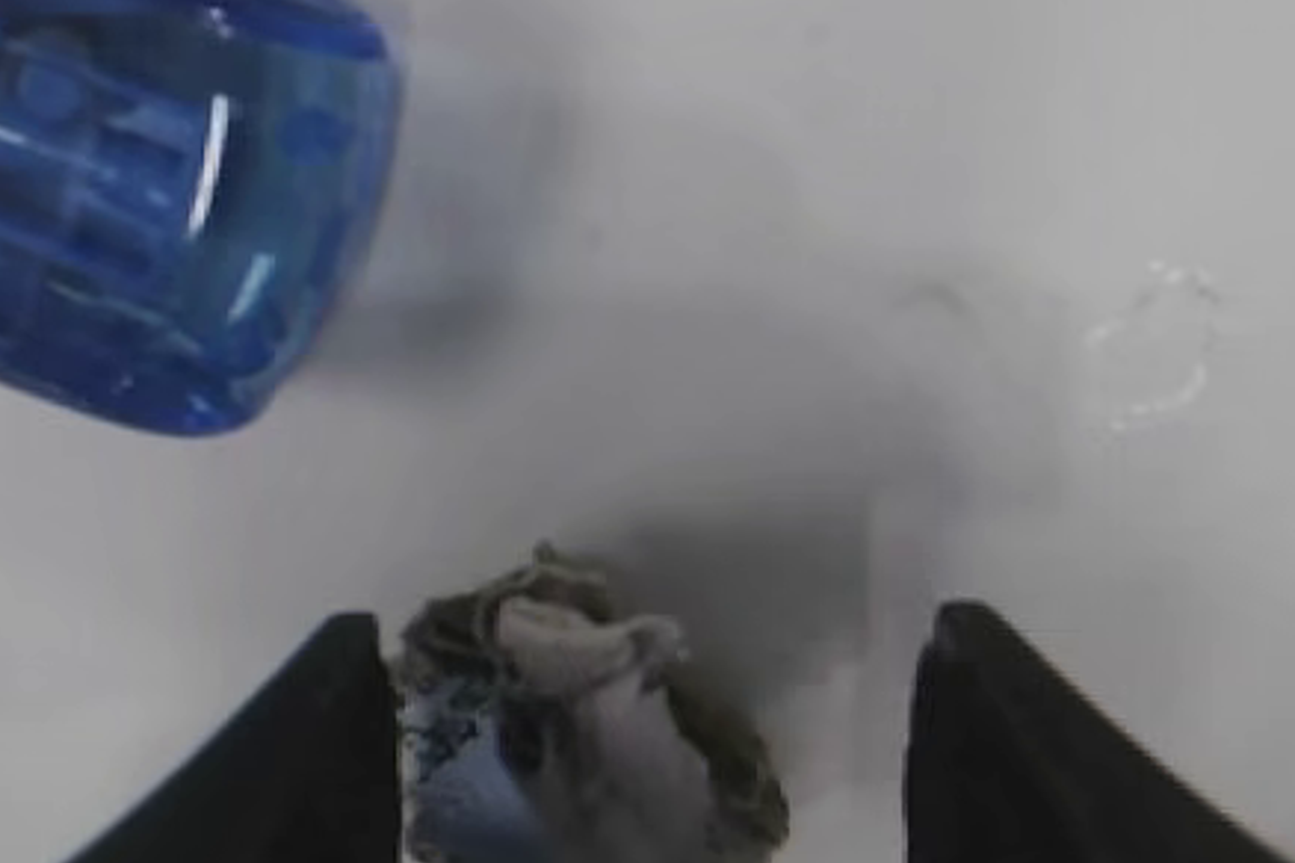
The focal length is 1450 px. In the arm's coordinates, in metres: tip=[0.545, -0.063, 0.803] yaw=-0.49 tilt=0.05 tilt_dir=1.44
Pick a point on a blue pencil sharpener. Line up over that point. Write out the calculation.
Blue pencil sharpener: pixel (87, 166)
Where the gripper would land: (645, 649)
Gap right in the image ≈ -0.043 m
Gap up in the image ≈ 0.040 m
Image right, in the arm's axes = (cos(yaw), sin(yaw)) = (cos(-0.49), sin(-0.49)) = (0.882, -0.471)
Image up, in the arm's axes = (-sin(yaw), cos(yaw)) = (0.471, 0.882)
Move = gap right × image right + gap up × image up = -0.043 × (0.882, -0.471) + 0.040 × (0.471, 0.882) = (-0.019, 0.056) m
New position = tip + move = (0.545, -0.063) + (-0.019, 0.056) = (0.526, -0.007) m
Distance to move = √((-0.019)² + 0.056²) = 0.059 m
Lined up before the move (within 0.02 m)? 0.059 ≥ 0.02, so no
